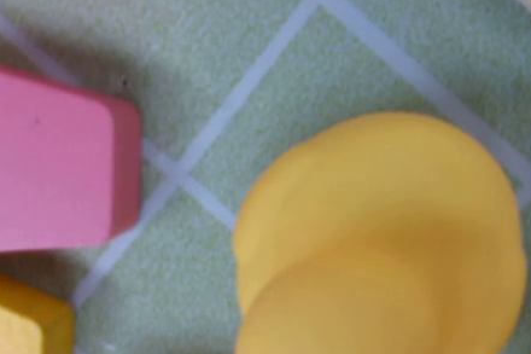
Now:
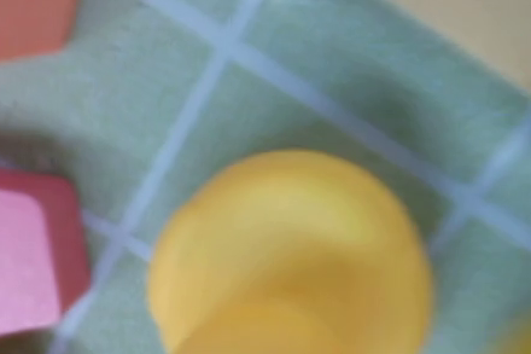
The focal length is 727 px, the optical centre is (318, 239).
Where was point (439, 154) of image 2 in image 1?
[513, 128]
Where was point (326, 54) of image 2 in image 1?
[417, 14]
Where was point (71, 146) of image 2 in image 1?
[146, 74]
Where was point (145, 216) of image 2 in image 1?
[206, 156]
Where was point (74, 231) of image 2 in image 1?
[133, 158]
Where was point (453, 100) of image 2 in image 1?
out of view
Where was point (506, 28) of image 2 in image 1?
out of view
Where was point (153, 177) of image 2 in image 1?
[222, 116]
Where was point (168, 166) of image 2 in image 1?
[239, 106]
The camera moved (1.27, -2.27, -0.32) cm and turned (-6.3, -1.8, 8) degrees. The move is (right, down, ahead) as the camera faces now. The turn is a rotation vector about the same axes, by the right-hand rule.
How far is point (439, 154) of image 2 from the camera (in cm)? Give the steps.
Same point in image 1: (513, 128)
Lens distortion: small
With the camera's turn undone = (513, 128) rotated by (6.3, 1.8, -8) degrees = (519, 14)
Parallax in y = 14 - 154 = -140 px
Pixels from centre = 14 - 239 = -225 px
Depth = (focal length × move down - pixels from centre × move ahead) / parallax = (727 × (-2.27) - (-225) × (-0.32)) / (-140) = (-1650.29 - 72) / (-140) = -1722.29 / (-140) = 12.3 cm
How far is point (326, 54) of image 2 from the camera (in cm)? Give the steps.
Same point in image 1: (417, 14)
Lens distortion: small
With the camera's turn undone = (417, 14) rotated by (6.3, 1.8, -8) degrees = (405, -92)
Parallax in y = -92 - 54 = -146 px
Pixels from centre = -92 - 239 = -331 px
Depth = (focal length × move down - pixels from centre × move ahead) / parallax = (727 × (-2.27) - (-331) × (-0.32)) / (-146) = (-1650.29 - 105.92) / (-146) = -1756.21 / (-146) = 12.0 cm
